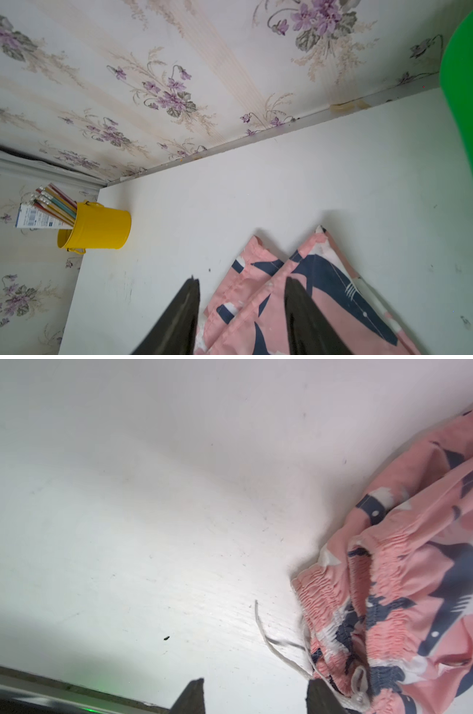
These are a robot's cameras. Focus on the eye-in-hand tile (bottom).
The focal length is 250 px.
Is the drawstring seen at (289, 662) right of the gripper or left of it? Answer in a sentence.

The drawstring seen at (289, 662) lies to the gripper's right.

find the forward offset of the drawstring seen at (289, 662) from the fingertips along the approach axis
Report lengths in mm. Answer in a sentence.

The gripper's remaining advance to be level with the drawstring seen at (289, 662) is 98 millimetres.

